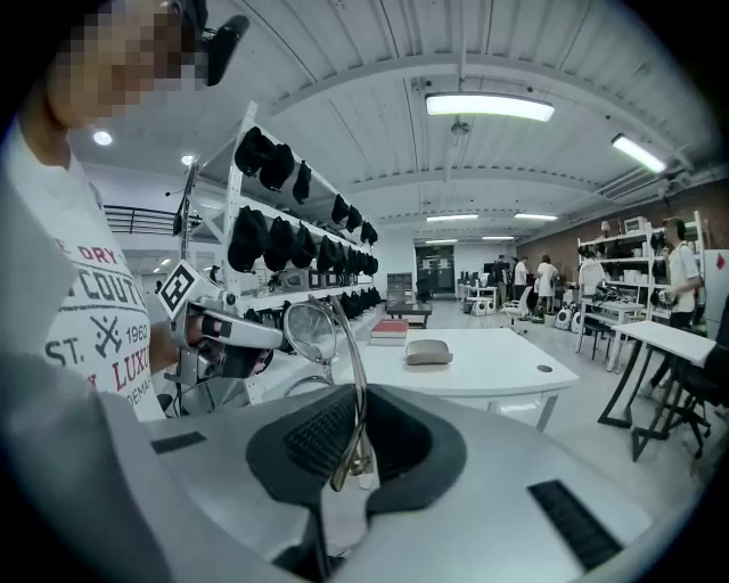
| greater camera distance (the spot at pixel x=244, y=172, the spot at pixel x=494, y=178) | the spot at pixel x=494, y=178 |
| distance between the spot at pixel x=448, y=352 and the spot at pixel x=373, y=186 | 9.9 ft |
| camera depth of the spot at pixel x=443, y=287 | 16.2 ft |
